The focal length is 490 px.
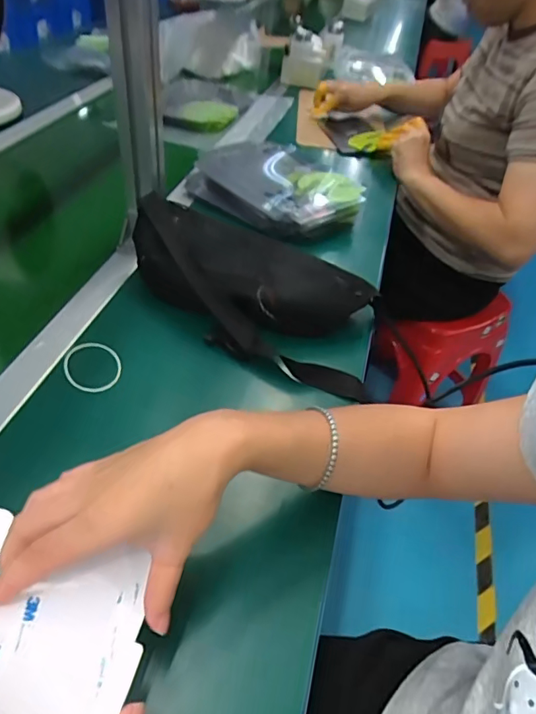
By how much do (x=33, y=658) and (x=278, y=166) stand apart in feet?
2.244

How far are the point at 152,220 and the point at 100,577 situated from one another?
0.375m

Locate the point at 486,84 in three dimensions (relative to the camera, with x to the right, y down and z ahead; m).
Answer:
(0.353, -0.441, 0.802)

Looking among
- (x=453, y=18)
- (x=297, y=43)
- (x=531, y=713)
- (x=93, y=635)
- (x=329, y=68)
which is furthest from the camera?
(x=453, y=18)

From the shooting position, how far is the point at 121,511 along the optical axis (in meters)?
0.256

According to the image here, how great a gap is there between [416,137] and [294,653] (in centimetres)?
81.5

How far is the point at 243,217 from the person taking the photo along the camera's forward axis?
2.245ft

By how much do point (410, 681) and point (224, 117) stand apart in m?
0.868

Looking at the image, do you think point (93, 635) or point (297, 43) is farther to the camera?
point (297, 43)

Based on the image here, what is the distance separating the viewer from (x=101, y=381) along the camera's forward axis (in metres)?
0.462

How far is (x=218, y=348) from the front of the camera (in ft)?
1.689

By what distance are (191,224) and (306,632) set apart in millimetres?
423

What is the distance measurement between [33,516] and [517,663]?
0.271 metres

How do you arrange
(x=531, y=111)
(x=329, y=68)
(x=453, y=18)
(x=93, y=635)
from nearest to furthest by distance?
(x=93, y=635) < (x=531, y=111) < (x=329, y=68) < (x=453, y=18)

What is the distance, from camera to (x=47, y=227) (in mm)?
958

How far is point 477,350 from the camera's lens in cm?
108.1

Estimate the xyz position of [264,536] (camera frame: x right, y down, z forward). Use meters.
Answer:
(-0.003, 0.147, 0.398)

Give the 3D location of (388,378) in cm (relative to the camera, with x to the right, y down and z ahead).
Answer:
(32.9, 5.9, 133.5)

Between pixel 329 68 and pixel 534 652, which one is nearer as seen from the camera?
pixel 534 652

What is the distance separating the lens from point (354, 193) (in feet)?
2.324

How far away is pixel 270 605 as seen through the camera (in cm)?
35.7

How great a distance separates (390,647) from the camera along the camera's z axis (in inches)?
19.18

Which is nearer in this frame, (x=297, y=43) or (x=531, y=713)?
(x=531, y=713)
